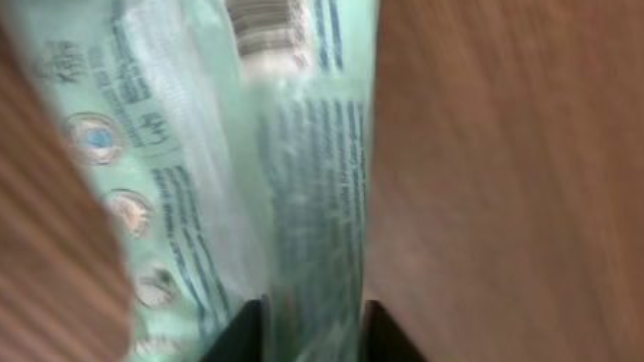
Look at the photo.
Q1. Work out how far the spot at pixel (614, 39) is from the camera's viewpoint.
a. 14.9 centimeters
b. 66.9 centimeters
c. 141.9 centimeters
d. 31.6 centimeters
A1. a

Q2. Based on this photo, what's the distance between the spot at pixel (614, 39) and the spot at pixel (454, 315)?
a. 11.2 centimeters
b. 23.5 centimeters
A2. a

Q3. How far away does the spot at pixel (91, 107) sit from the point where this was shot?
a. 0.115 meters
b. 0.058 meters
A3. a

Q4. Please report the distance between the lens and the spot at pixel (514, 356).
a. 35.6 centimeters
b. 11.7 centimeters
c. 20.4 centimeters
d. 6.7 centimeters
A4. c

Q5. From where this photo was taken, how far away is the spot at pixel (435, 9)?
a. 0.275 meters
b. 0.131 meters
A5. b

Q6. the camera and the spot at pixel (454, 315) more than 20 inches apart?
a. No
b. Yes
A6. a

